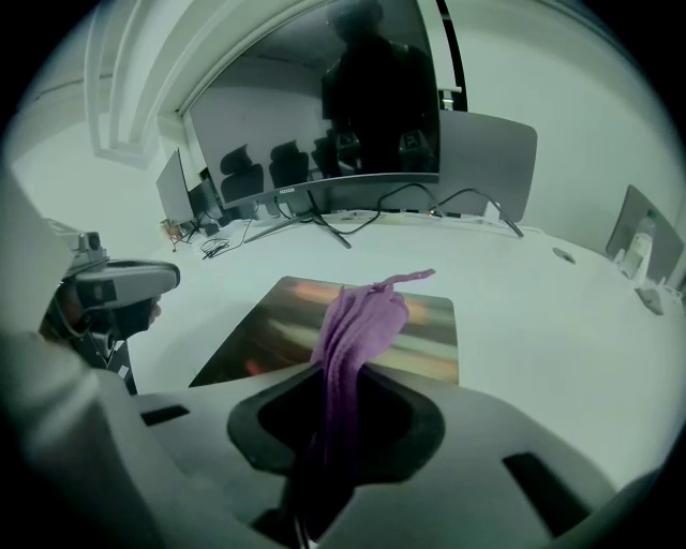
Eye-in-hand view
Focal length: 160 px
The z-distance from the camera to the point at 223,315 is 0.203m.
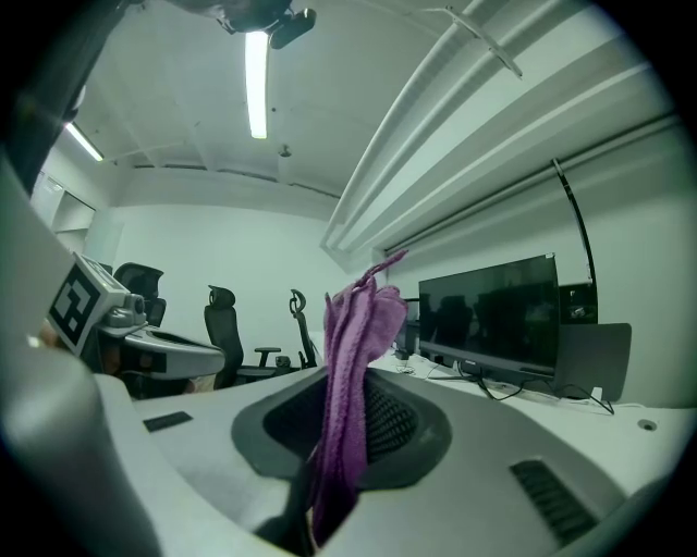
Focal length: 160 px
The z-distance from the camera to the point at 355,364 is 0.088m.
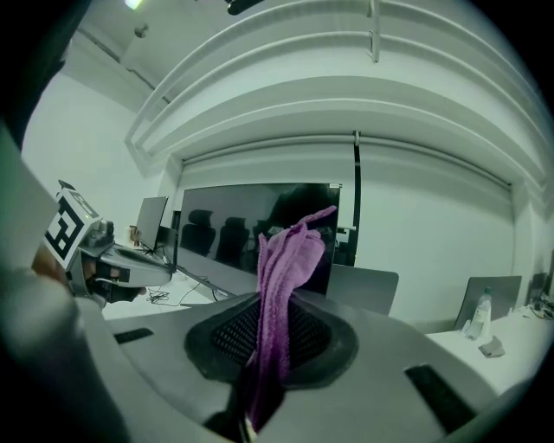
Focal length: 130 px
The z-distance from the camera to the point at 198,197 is 0.458m.
